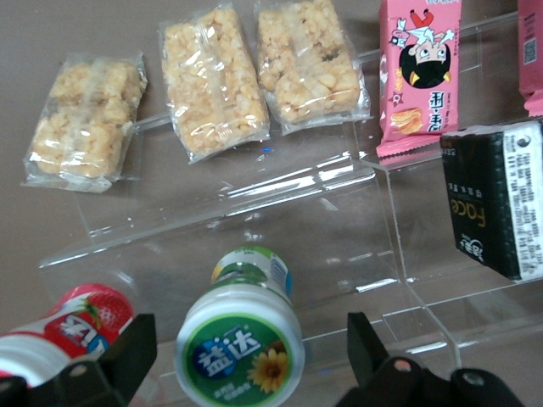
### What lateral and vertical jog brings the TCP onto the line toward the pink snack packet at 416,72? In cm, please.
Right 10.3 centimetres, up 13.2 centimetres

### Is the black box at 492,199 positioned to the left or right of the gripper in this frame?
Right

### How far left/right must the TCP travel to sit in line with the gum at 243,339? In cm, please.
Left 0.3 centimetres

### Gripper-frame vertical error to the black box at 492,199? In cm, please.
Up 5.5 centimetres

### What's the camera's distance to the black box at 492,199? In cm, please.
About 15.6 centimetres

